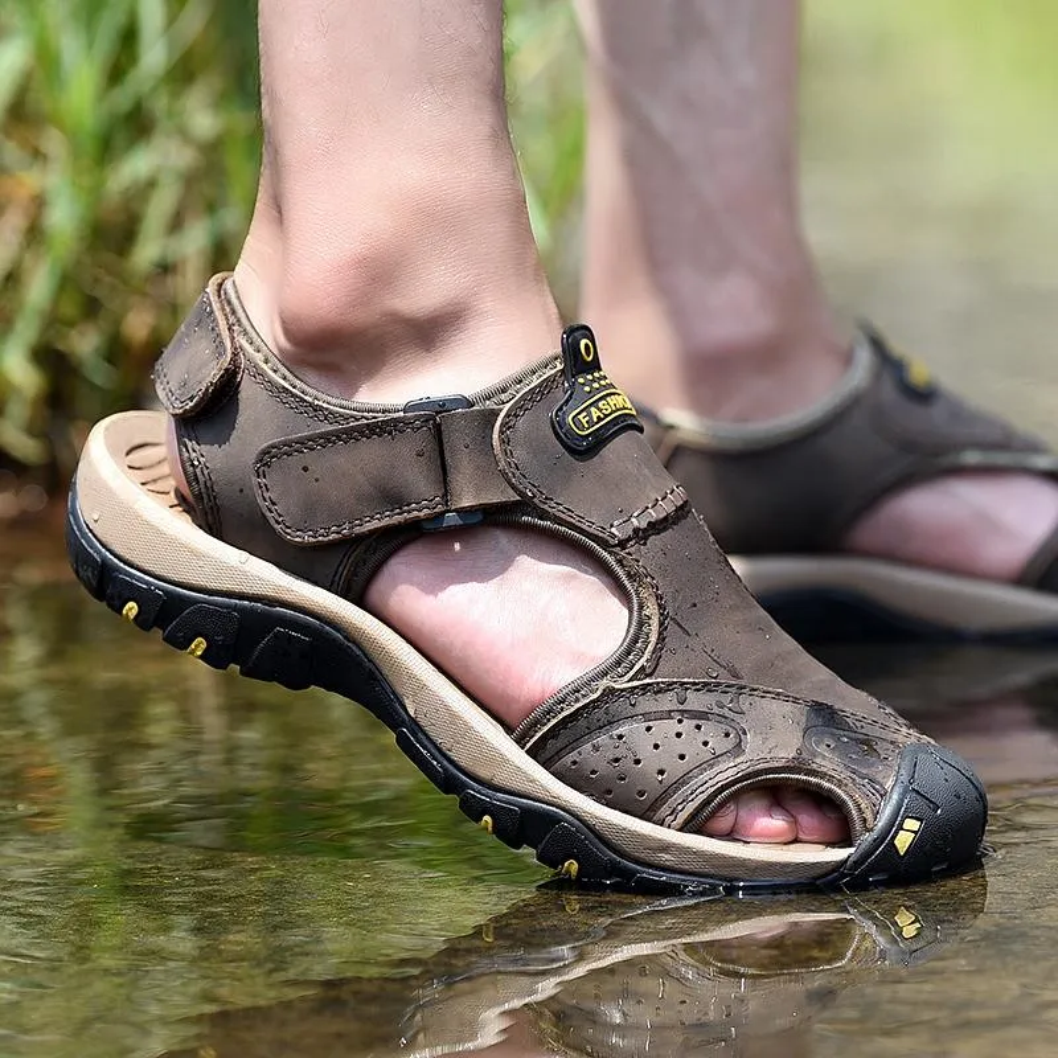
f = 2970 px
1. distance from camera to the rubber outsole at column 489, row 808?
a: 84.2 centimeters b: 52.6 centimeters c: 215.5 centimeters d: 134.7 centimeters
a
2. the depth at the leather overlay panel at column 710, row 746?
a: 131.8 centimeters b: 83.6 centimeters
b
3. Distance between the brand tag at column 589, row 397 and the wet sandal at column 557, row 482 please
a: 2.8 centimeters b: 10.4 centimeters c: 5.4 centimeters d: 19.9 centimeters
a
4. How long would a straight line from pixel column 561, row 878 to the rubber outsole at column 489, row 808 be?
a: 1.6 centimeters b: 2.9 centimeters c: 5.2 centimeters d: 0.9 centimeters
b
